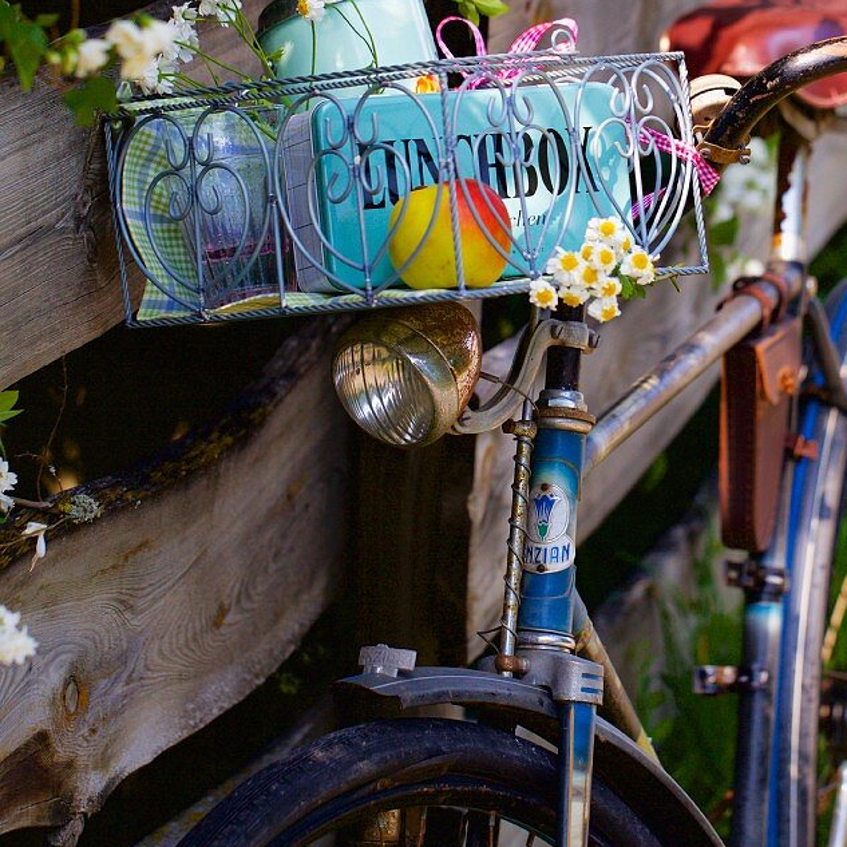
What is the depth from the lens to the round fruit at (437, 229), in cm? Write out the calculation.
Opposite edges: (390, 234), (512, 234)
Real size across the view ≈ 7.1 cm
Apparent size = 512 − 390 = 122 px
Focal length ≈ 4500 px
Depth = focal length × real size ÷ apparent size = 4500 × 7.1 ÷ 122 = 261.9 cm
